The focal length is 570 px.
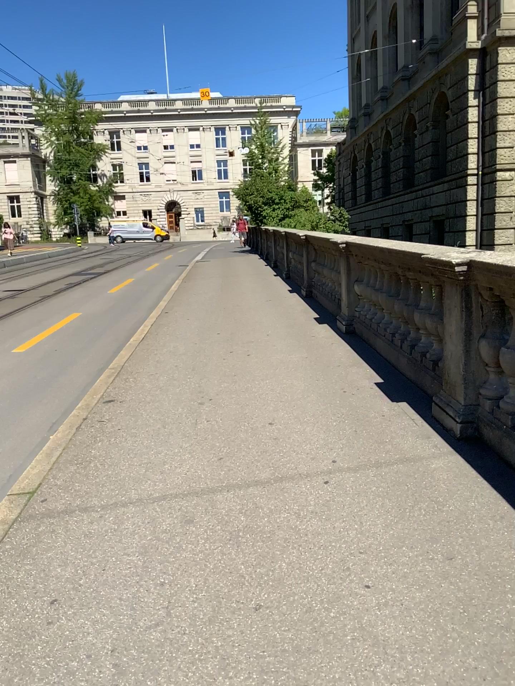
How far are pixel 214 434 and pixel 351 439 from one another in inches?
35.1

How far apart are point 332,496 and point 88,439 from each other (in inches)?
71.1

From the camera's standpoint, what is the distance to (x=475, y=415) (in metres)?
3.34

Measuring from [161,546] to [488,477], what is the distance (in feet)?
5.29

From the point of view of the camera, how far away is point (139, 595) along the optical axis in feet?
7.18

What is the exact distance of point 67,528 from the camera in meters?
2.71

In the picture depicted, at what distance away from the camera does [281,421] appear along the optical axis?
12.7 feet

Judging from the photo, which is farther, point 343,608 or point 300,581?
point 300,581

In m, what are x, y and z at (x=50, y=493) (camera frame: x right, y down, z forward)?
(-1.12, 0.82, 3.09)

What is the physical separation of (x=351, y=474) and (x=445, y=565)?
2.85ft

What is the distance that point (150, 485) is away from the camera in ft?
10.2

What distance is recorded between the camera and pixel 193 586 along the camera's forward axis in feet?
7.25

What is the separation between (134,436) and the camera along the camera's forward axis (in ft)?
12.4

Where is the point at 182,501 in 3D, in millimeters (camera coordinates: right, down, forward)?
(-386, 812, 2895)

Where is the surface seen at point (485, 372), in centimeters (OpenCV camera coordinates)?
(127, 18, 321)

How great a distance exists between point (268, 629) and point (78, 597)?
0.77m

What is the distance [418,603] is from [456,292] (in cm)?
184

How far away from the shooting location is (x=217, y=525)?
264cm

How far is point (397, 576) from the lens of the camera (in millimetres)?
2170
